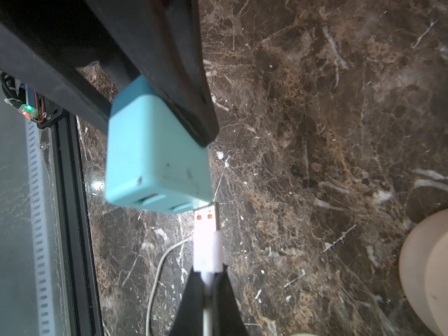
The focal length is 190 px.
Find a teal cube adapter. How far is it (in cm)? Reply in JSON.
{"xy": [156, 162], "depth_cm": 6.0}
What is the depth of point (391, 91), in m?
0.164
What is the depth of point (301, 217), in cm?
17.8
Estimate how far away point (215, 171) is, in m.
0.214
